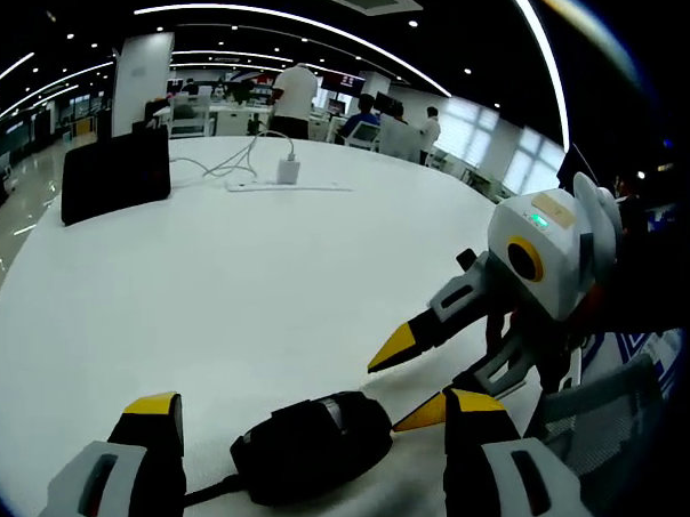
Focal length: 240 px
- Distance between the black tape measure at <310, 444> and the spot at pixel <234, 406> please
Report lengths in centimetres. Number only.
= 10.2
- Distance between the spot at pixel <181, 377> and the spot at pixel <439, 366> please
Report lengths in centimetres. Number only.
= 24.8
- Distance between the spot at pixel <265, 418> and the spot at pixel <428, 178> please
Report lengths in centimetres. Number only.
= 114.9
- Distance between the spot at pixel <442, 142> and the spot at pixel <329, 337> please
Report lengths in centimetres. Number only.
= 629.3
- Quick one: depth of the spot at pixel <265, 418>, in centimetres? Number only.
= 14.3
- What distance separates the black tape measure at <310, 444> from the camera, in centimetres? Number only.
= 7.5
